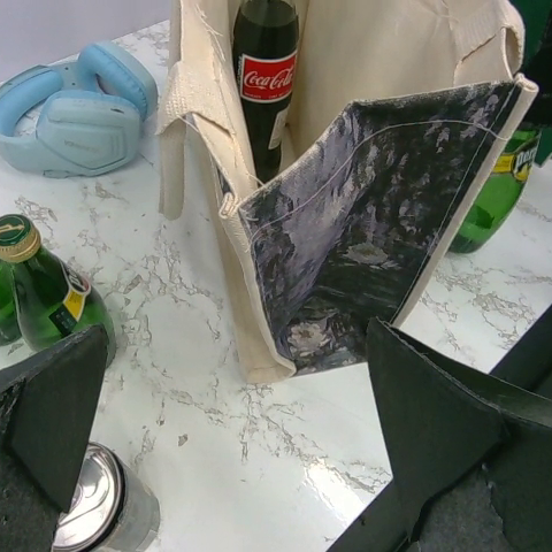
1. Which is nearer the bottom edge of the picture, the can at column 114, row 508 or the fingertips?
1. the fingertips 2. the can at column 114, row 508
2
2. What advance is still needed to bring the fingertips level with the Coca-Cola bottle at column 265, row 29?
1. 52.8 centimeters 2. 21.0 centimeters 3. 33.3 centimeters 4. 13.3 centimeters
3
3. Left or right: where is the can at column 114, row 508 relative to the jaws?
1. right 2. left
2
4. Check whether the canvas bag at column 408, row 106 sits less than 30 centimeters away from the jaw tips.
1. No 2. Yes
2
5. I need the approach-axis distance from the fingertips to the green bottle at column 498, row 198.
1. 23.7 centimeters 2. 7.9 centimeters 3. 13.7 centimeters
1
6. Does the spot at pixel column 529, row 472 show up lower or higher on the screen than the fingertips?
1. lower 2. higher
1
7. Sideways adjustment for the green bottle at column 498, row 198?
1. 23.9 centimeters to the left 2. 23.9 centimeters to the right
2
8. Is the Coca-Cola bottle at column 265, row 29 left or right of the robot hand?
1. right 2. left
1
